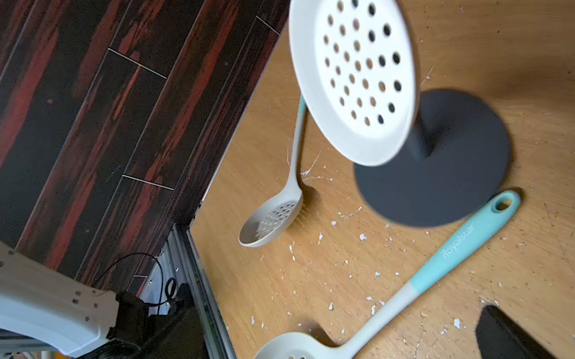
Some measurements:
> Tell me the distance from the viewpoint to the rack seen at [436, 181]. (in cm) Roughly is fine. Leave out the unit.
26
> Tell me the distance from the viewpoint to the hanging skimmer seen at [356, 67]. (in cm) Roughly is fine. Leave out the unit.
17
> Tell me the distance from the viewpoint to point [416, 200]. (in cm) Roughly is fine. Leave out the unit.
27
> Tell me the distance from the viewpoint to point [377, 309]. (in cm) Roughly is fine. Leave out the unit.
28
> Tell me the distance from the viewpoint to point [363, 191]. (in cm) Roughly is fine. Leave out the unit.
33
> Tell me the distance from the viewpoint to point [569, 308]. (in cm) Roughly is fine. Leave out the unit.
16
